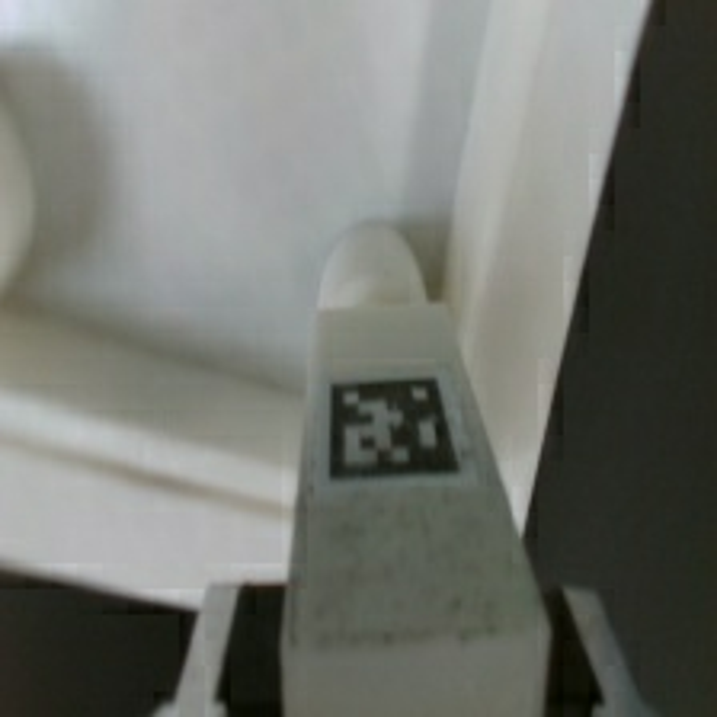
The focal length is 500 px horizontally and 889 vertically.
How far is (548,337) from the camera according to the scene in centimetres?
12.5

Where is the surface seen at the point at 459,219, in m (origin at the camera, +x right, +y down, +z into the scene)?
(0.027, -0.021, 0.143)

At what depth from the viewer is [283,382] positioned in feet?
0.513

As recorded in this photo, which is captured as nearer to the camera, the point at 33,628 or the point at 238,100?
the point at 238,100

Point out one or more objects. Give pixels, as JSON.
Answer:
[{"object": "leg", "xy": [392, 449]}]

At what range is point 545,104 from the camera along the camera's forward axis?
112mm

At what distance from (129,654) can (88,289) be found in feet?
0.263

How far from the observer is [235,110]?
13.8cm

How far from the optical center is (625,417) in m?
0.163

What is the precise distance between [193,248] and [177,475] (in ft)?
0.122

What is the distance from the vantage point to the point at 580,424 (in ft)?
0.537

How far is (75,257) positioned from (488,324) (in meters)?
0.117

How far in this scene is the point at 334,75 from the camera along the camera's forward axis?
0.448 ft

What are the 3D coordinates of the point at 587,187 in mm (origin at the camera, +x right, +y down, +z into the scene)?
(51, -21, 116)

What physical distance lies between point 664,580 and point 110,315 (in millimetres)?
190

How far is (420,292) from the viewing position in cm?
13.7

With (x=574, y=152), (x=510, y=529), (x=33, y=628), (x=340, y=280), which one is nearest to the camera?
(x=510, y=529)

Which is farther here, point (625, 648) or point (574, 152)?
point (625, 648)
